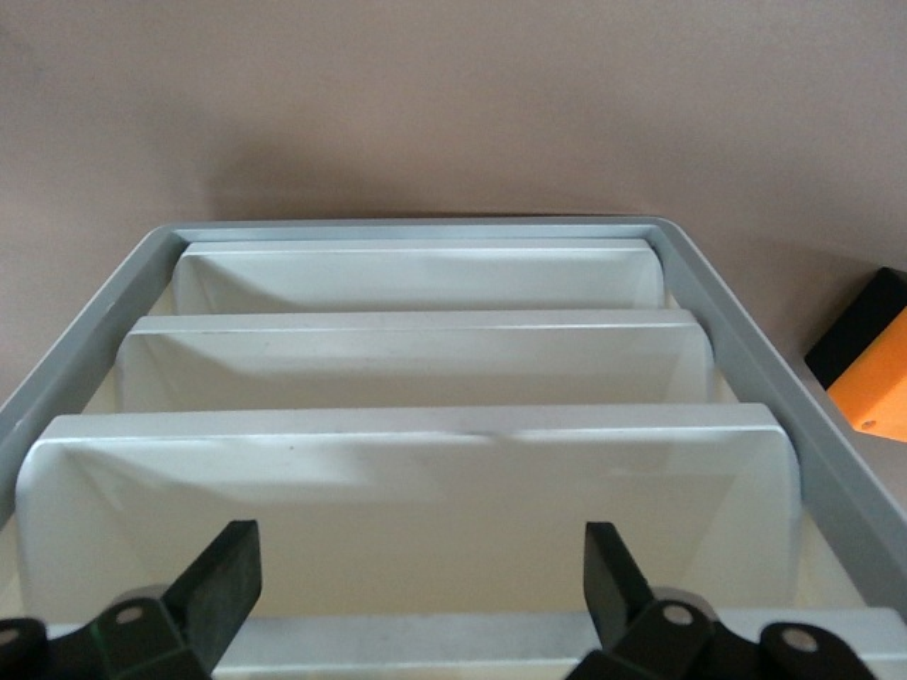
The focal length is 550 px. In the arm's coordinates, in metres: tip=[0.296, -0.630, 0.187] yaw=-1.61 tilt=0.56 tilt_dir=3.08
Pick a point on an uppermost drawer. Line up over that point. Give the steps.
Uppermost drawer: at (425, 641)
Where the gripper would land: (428, 467)
Offset right in the picture ~ 0.003 m
Offset up in the picture ~ 0.007 m, ignoring height (the point only appears below the landing spot because of the viewpoint)
Picture right, in the arm's axes = (cos(yaw), sin(yaw)) = (cos(-1.61), sin(-1.61)) = (-0.039, -0.999)
Picture up, in the arm's axes = (-sin(yaw), cos(yaw)) = (0.999, -0.039)
Move = offset right * picture right + offset up * picture up = 0.003 * (-0.039, -0.999) + 0.007 * (0.999, -0.039) = (0.007, -0.003) m
Goal = tip + move = (0.296, -0.630) + (0.007, -0.003) = (0.303, -0.633) m
Distance to move = sqrt(0.007**2 + (-0.003)**2) = 0.008 m
Lined up before the move (within 0.02 m)? 0.008 < 0.02, so yes
